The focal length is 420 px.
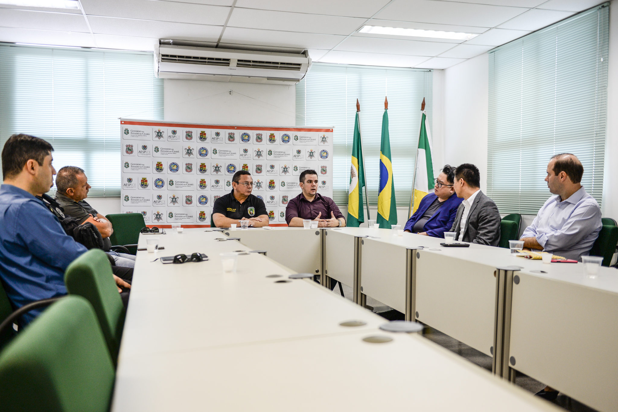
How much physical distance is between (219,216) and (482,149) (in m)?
3.50

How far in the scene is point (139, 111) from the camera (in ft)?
17.3

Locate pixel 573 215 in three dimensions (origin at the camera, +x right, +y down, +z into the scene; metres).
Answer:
(1.77, 0.06, 2.83)

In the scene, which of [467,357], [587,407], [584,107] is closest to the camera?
[587,407]

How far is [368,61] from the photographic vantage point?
578cm

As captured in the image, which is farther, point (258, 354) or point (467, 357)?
point (467, 357)

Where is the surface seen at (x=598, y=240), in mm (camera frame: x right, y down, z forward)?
(1929, 233, 2820)

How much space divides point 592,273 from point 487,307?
1.54 feet

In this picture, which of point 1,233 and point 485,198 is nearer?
point 1,233

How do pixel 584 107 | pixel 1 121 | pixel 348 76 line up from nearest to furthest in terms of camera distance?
pixel 584 107 < pixel 1 121 < pixel 348 76

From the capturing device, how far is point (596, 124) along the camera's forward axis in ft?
13.1

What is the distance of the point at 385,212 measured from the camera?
5.72m

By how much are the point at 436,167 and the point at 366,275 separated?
11.6 feet

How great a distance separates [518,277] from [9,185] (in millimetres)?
2259

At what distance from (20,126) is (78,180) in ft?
7.56

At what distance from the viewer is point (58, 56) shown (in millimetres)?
5059

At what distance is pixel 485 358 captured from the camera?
276 centimetres

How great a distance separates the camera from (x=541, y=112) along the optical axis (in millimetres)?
4617

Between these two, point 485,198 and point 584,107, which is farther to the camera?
point 584,107

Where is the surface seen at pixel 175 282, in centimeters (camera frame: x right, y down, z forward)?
(-52, 30, 165)

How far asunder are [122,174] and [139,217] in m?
0.79

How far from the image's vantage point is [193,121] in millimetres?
5340

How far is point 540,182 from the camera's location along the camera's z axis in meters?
4.62
